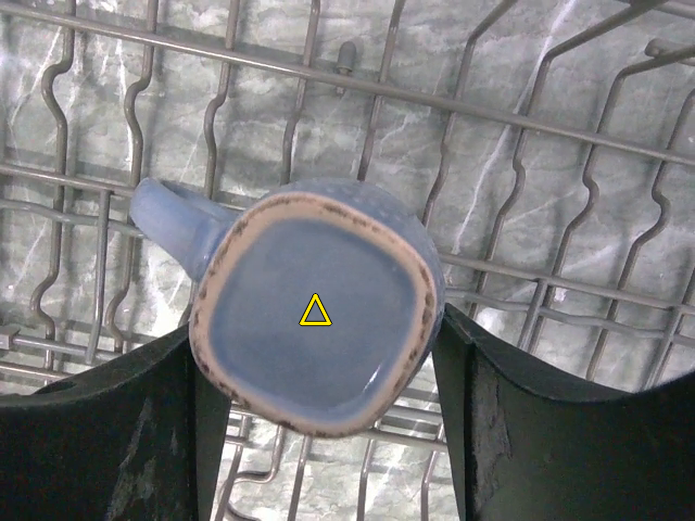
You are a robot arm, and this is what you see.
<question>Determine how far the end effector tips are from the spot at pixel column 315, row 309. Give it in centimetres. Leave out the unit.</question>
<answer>6.0</answer>
